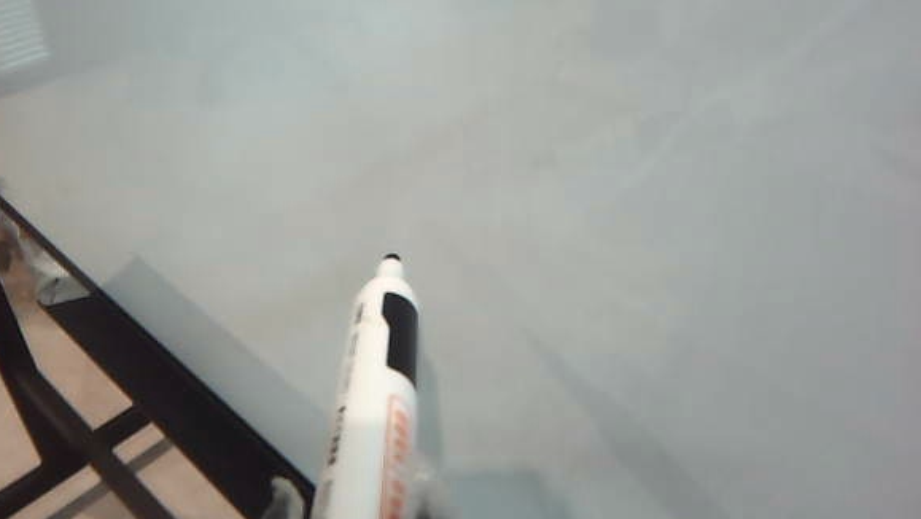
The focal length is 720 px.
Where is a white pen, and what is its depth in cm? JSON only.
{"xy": [360, 503], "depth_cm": 9.8}
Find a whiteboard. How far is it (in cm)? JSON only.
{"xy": [605, 83], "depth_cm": 16.7}
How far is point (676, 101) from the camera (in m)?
0.156
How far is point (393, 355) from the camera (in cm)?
13.0
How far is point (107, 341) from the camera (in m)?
0.496
